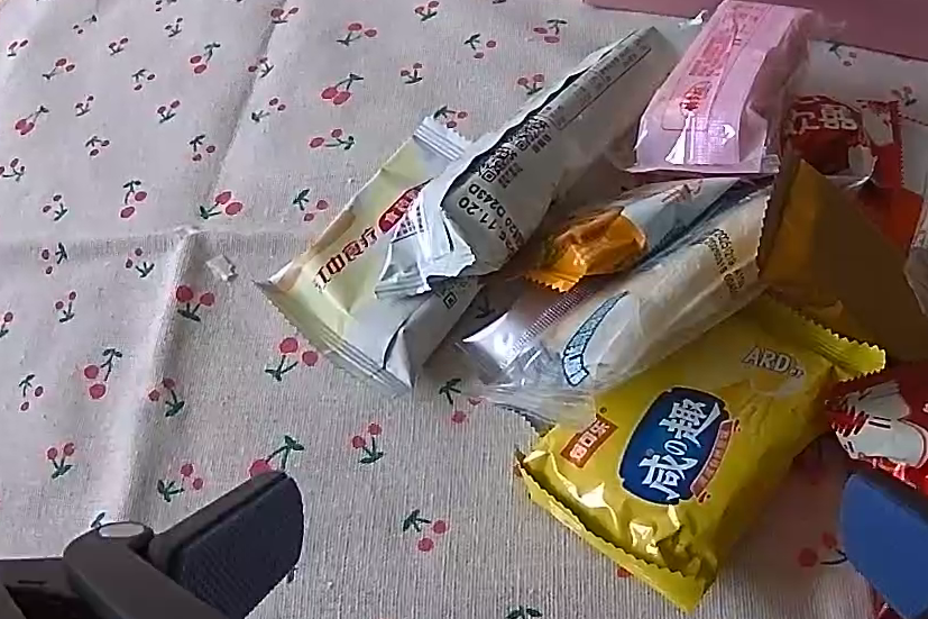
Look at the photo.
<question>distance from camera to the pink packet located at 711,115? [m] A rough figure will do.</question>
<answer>Estimated at 0.24 metres.</answer>
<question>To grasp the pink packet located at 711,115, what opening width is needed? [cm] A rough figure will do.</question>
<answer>Best guess: 4 centimetres.</answer>
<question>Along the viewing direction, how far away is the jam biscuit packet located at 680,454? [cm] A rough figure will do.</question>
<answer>20 centimetres.</answer>
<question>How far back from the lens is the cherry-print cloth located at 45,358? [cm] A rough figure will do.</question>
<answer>Looks like 24 centimetres.</answer>
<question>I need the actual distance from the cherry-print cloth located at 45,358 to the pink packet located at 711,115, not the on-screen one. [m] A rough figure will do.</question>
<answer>I'd say 0.23 metres.</answer>
